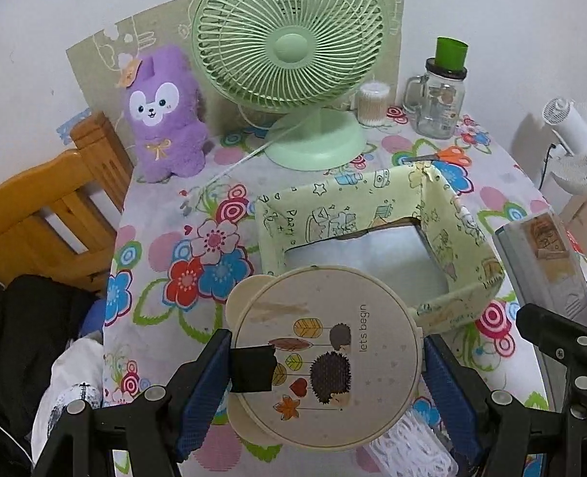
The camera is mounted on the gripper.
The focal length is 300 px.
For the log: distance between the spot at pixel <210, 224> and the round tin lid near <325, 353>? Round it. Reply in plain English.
Just about 13 inches.
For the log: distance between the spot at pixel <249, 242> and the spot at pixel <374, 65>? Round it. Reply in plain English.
Just about 11 inches.
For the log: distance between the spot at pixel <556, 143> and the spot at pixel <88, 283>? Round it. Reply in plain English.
Just about 53 inches.
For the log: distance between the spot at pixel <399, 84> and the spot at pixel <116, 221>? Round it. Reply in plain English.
Just about 28 inches.
